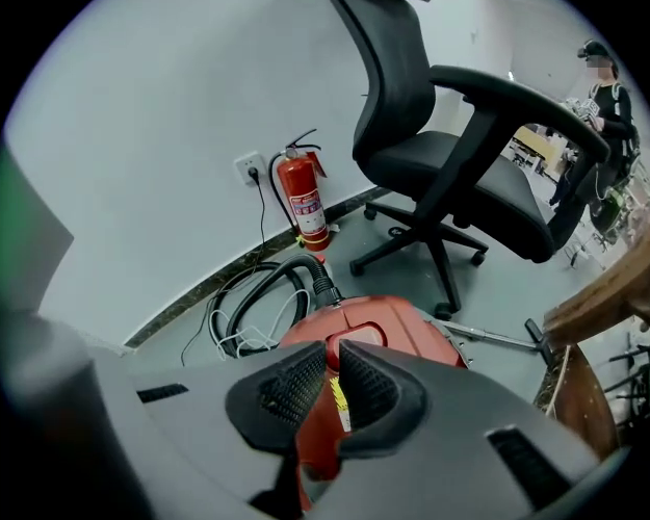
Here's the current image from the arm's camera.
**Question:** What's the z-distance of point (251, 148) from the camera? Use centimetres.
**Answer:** 45.0 cm, roughly.

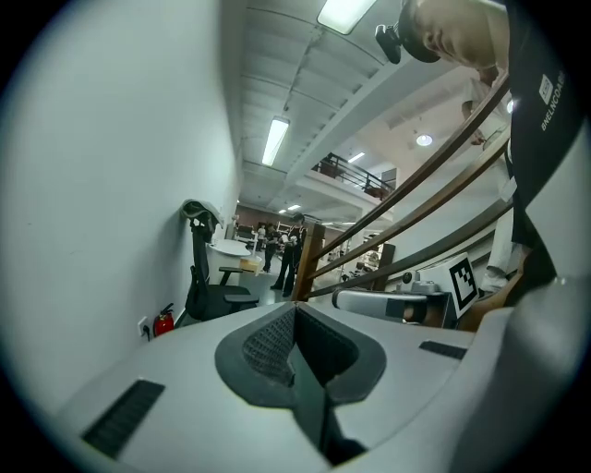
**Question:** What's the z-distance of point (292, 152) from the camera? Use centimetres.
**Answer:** 248.4 cm, roughly.

